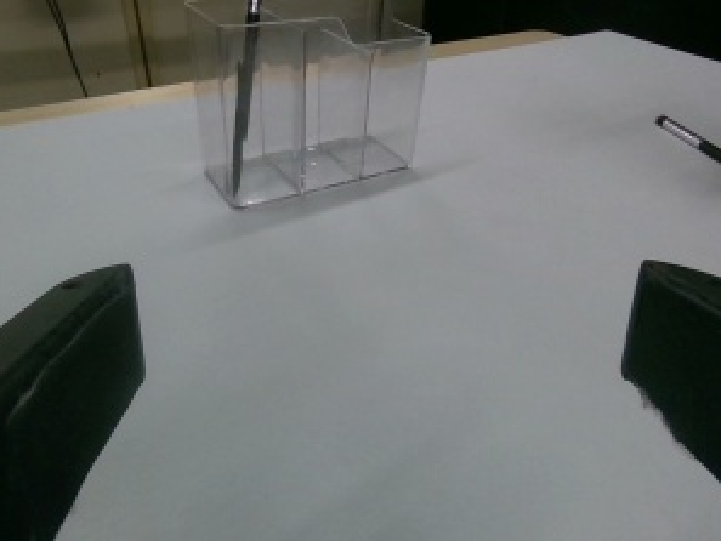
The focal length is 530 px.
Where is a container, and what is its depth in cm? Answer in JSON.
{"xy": [314, 93], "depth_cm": 28.0}
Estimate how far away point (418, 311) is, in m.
0.239
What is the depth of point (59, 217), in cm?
28.9
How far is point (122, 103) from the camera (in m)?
0.481
